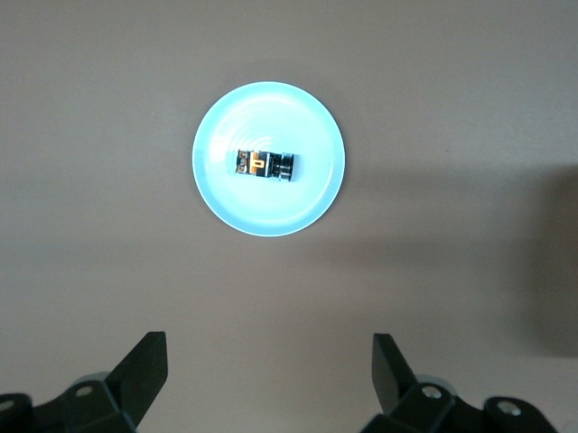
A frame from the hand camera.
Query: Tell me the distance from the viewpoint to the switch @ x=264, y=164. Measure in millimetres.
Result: Somewhere near 407mm.
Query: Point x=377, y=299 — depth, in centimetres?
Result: 46.4cm.
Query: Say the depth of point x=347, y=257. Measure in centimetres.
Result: It's about 45.6cm away.
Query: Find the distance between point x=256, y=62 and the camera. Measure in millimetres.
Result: Somewhere near 422mm.
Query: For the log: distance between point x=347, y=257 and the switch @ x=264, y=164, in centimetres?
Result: 16.2cm
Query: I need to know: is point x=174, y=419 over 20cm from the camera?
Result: yes
